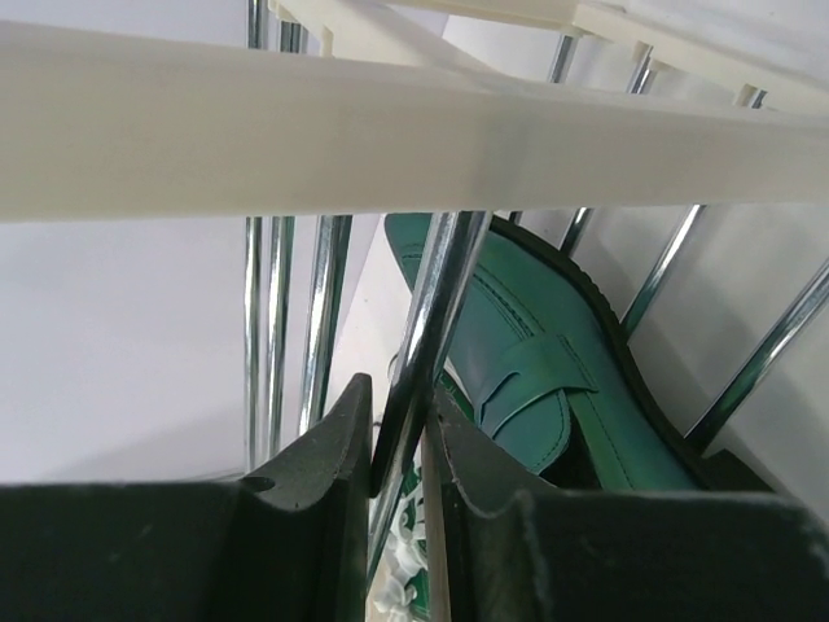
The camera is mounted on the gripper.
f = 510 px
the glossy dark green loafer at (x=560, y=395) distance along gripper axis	32 millimetres
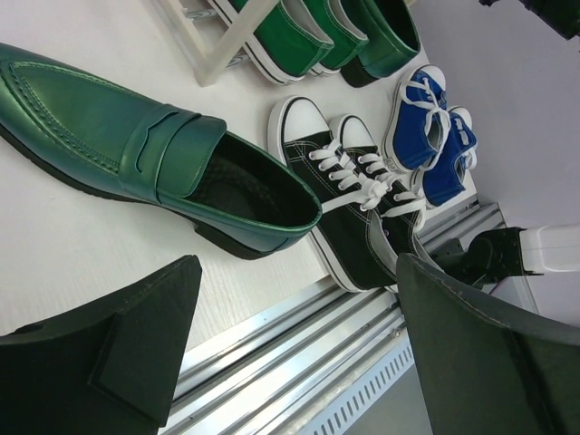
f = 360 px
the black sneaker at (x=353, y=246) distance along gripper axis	156 millimetres
